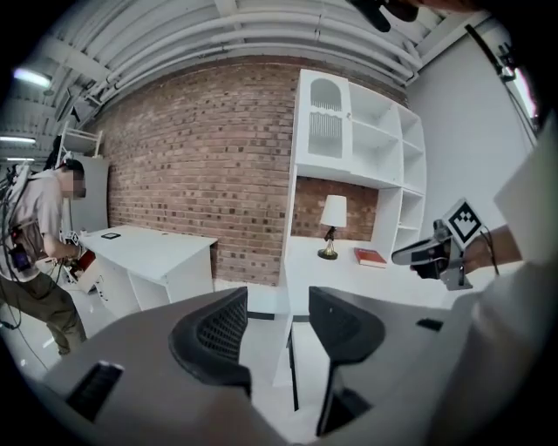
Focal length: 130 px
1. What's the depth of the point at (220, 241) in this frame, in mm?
1008 millimetres
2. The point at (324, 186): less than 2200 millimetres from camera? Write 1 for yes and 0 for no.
1
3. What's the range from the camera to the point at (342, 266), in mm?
664 millimetres
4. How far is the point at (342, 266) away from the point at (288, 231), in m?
0.363 metres
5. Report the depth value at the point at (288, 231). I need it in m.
0.680 metres
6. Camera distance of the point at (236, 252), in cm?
102.3 centimetres
